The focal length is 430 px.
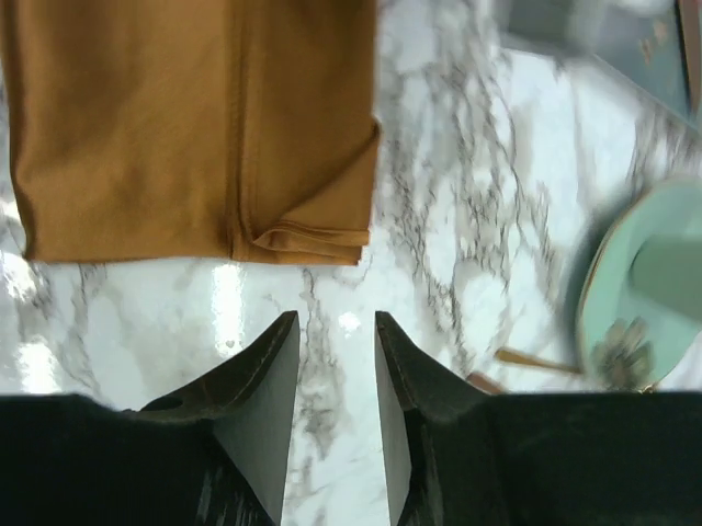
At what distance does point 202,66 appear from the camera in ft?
0.652

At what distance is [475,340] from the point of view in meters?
0.321

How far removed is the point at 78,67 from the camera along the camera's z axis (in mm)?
179

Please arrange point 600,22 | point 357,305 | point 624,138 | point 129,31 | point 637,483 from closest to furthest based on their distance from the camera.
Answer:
point 637,483 < point 129,31 < point 357,305 < point 600,22 < point 624,138

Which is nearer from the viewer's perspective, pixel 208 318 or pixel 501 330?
pixel 208 318

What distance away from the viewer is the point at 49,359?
0.684 feet

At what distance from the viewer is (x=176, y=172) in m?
0.206

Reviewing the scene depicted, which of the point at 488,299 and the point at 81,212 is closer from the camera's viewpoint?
the point at 81,212

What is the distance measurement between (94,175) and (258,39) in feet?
0.322

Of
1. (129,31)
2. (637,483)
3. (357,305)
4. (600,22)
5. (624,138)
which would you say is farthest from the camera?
(624,138)

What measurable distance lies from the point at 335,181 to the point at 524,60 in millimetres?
159

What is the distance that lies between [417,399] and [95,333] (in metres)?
0.198

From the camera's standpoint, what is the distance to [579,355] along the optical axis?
37.6 cm

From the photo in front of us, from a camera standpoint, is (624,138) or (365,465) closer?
(365,465)

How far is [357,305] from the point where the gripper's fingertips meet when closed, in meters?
0.124

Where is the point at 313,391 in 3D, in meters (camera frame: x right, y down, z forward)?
(-0.026, 0.081, 0.274)

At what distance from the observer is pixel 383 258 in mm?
272

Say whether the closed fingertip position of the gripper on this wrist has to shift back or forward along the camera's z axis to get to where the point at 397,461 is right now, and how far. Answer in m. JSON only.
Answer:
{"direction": "back", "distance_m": 0.083}

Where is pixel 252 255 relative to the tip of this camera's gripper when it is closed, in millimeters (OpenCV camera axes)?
(-47, -25, 76)

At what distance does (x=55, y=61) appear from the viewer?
0.176 metres

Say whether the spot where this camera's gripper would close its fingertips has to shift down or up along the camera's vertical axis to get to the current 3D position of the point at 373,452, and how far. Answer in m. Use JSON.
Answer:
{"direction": "down", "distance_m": 0.114}

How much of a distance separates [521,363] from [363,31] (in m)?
0.271

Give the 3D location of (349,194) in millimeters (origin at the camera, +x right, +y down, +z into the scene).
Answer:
(-3, -39, 236)

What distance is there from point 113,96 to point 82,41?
23 millimetres

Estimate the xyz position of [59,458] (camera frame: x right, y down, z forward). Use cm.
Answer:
(-2.2, 1.5, 3.2)

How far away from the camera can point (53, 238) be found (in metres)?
0.190

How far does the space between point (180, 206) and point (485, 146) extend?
0.635ft
